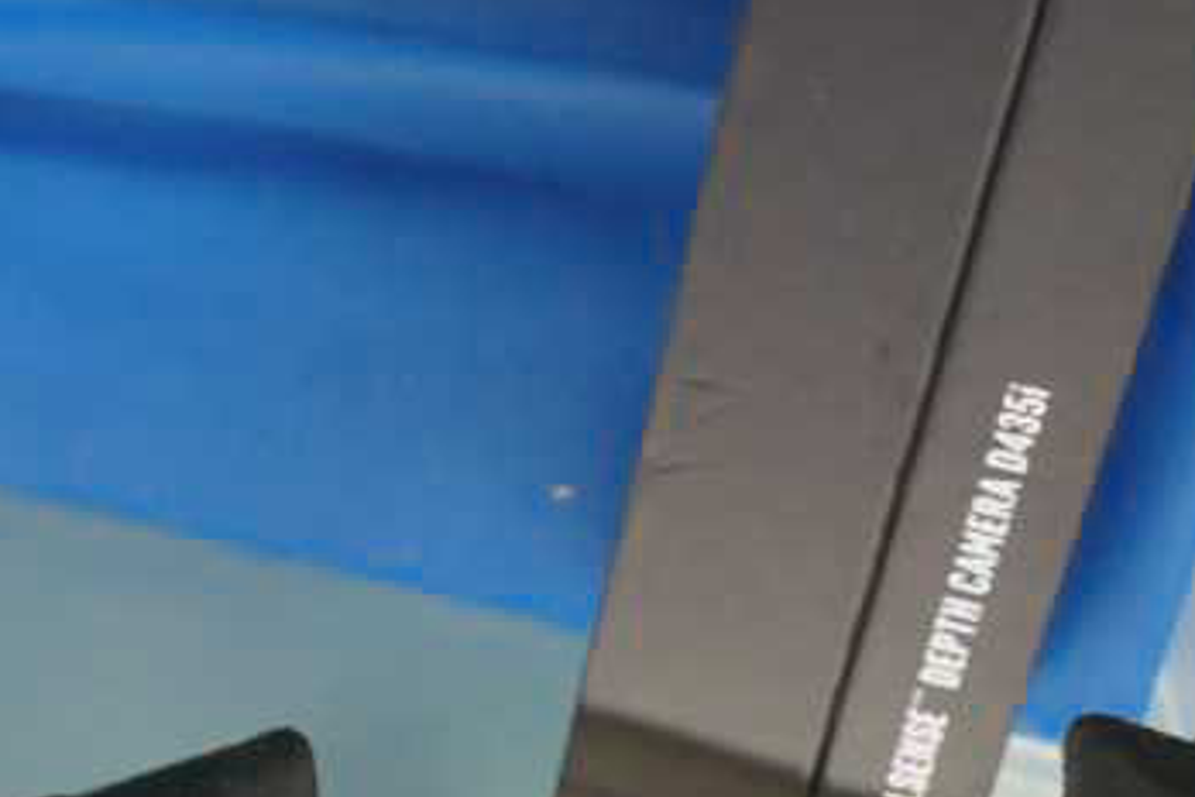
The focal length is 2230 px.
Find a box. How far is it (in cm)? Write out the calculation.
Location: (922, 407)
Edges: (674, 317), (1107, 440)
Size in pixels = √((1107 − 674)² + (440 − 317)²) = 450 px
Real size ≈ 5.0 cm
Distance from the camera = focal length × real size ÷ size in pixels = 2230 × 5.0 ÷ 450 = 24.8 cm
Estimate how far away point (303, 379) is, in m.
0.349
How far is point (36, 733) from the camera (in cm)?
34.3
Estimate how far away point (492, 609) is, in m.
0.371
